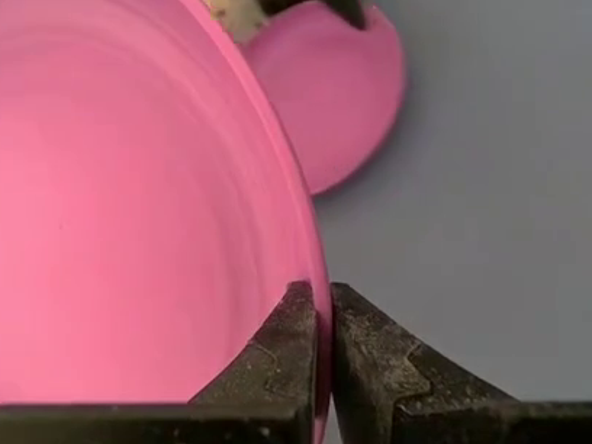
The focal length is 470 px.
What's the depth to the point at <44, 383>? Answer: Estimated at 0.160 m.
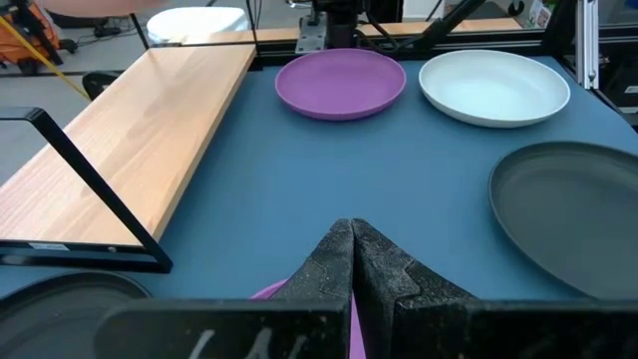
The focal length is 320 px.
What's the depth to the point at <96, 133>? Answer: Estimated at 0.394 m.
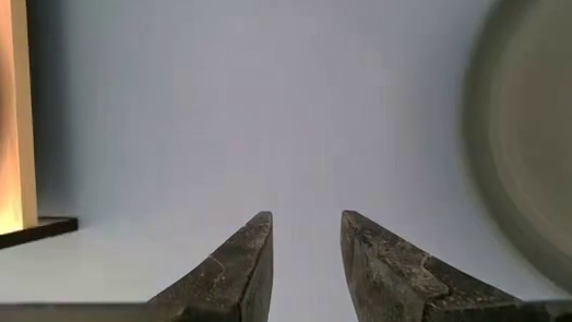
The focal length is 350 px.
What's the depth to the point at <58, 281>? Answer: Estimated at 0.323 m.
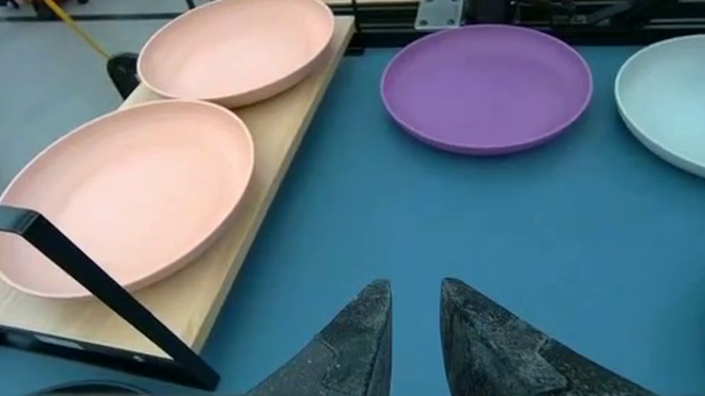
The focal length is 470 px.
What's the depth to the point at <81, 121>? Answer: Estimated at 2.249 m.
